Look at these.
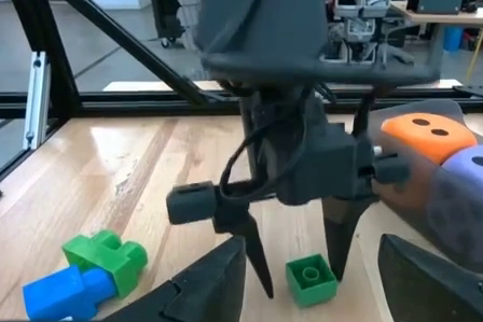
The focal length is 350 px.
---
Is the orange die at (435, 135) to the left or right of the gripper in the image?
right
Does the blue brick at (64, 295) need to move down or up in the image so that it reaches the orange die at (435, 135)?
up
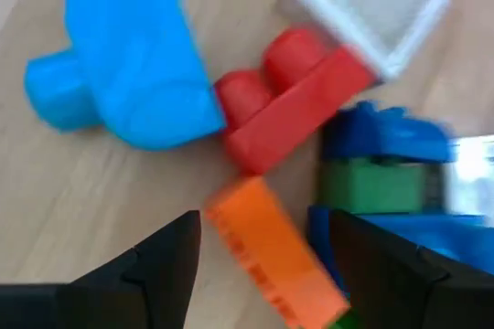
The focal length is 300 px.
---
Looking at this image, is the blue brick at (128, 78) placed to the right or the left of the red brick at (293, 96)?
left
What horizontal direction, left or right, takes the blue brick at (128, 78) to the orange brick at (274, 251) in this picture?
right
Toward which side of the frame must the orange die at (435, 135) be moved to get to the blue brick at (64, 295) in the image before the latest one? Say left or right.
left
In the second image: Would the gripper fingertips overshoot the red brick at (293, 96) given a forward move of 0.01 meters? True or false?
false
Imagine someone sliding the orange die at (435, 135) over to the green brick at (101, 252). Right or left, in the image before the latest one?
left
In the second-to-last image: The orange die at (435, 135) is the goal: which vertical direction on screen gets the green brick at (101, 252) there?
up
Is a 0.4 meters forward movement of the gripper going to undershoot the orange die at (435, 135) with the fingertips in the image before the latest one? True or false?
false
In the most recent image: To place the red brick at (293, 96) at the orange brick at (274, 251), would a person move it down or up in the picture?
down
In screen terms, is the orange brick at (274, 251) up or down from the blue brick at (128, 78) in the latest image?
down
